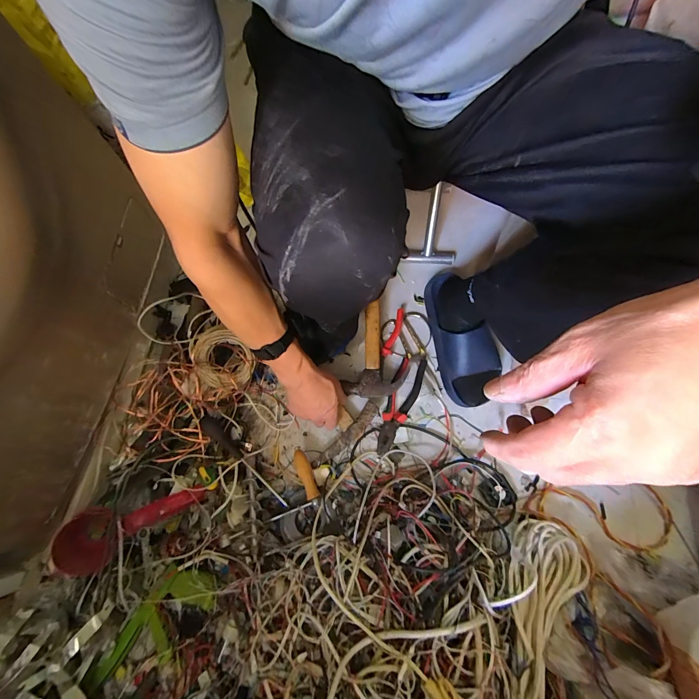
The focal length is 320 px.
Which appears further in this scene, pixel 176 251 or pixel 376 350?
pixel 376 350

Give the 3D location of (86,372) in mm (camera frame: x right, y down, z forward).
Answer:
(-402, 36, 488)

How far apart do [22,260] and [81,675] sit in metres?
0.57

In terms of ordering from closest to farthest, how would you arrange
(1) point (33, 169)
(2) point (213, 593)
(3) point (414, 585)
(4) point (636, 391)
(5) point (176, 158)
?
(4) point (636, 391)
(5) point (176, 158)
(1) point (33, 169)
(3) point (414, 585)
(2) point (213, 593)

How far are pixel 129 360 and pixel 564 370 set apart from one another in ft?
2.16

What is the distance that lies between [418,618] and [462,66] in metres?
0.62

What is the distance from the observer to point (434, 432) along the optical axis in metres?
0.62

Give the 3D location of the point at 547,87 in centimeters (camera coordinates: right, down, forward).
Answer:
(19.2, -25.4, 30.9)

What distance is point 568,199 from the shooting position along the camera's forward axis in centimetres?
31.5

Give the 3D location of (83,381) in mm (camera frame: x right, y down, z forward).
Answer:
(-405, 48, 487)

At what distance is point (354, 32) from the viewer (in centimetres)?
22.0

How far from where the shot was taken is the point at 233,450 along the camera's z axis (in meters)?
0.59

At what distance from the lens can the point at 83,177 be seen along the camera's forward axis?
448 mm

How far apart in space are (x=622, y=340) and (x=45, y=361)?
58.7 centimetres

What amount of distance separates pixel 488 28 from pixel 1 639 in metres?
0.87

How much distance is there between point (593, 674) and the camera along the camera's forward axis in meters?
0.43

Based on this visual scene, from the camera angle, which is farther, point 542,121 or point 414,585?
point 414,585

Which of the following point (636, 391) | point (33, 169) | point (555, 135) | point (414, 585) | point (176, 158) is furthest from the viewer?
point (414, 585)

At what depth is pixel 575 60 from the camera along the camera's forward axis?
0.964 feet

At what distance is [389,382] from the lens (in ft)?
2.09

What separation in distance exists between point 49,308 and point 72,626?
1.628 feet

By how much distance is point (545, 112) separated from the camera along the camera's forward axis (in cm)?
31.3

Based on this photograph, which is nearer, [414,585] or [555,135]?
[555,135]
